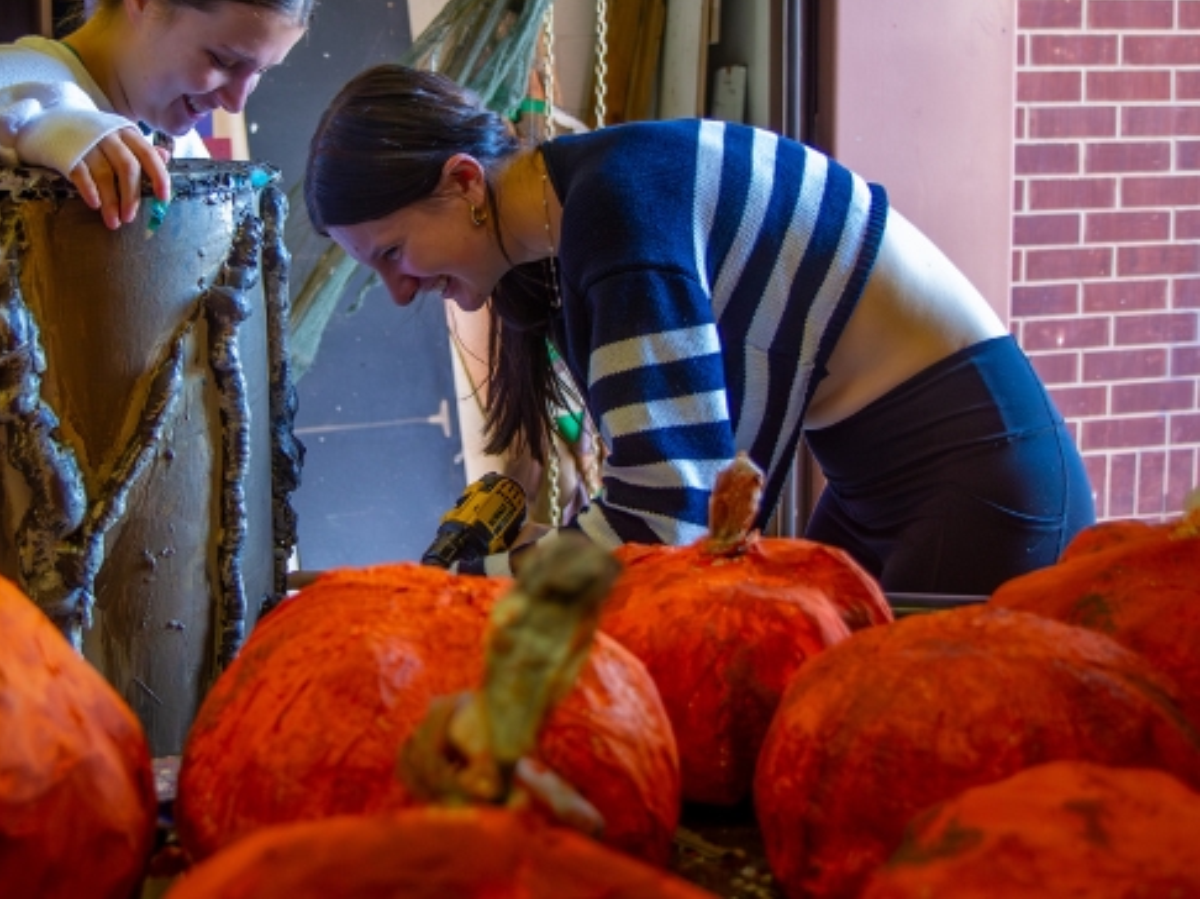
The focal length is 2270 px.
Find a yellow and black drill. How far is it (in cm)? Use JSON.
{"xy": [480, 522], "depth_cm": 261.7}
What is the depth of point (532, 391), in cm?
301.3
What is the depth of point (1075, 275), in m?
4.29
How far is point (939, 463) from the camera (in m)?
2.66
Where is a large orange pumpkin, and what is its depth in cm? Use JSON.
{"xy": [379, 695], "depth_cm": 143.6}
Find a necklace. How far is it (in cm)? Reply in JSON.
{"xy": [551, 243], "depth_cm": 272.2}
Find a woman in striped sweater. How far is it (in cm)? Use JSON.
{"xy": [714, 324], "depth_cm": 246.8}
